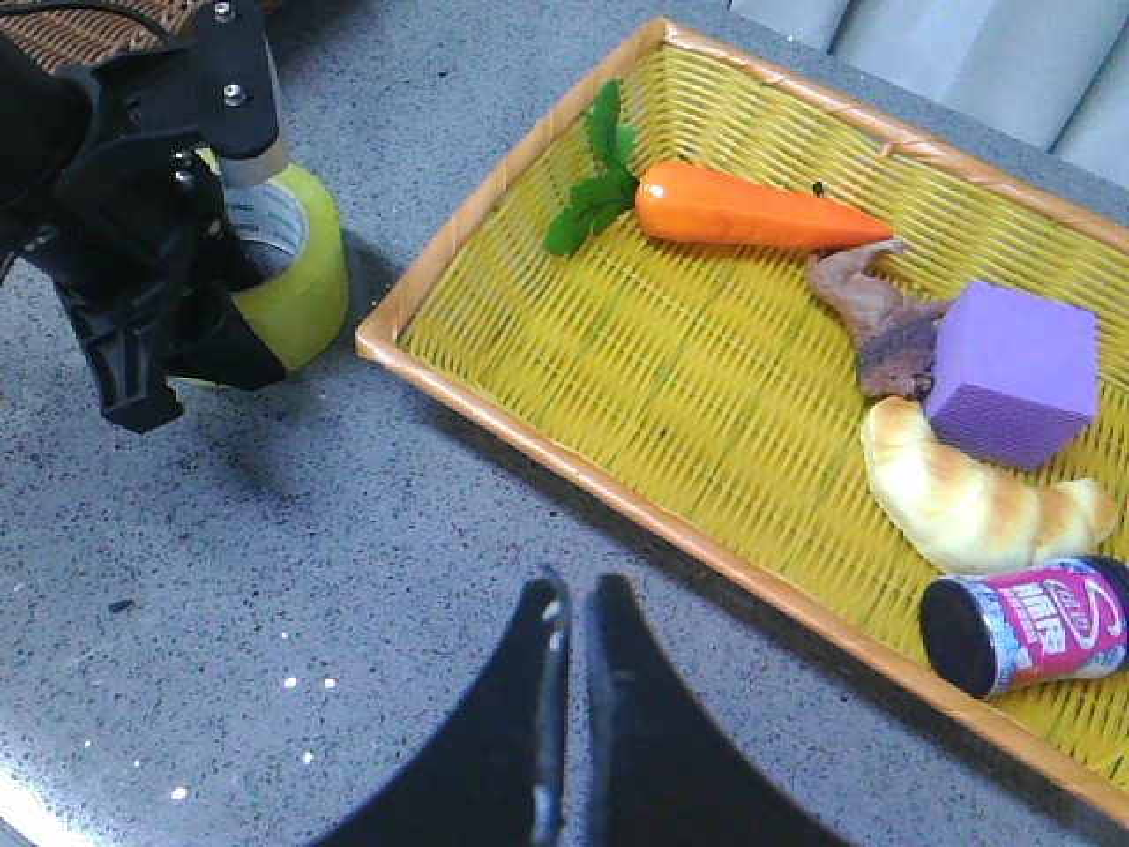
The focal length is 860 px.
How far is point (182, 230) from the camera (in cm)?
31.5
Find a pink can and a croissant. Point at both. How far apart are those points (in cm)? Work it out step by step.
Pink can: pixel (1032, 627), depth ~ 33.4 cm
Croissant: pixel (969, 505), depth ~ 37.4 cm
Difference across the image ~ 4.2 cm
Depth difference = 37.4 - 33.4 = 4.0 cm
Distance = sqrt(difference across the image**2 + depth difference**2) = sqrt(4.2**2 + 4.0**2) = 5.8 cm
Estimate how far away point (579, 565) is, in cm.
38.7
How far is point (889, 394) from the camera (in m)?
0.43
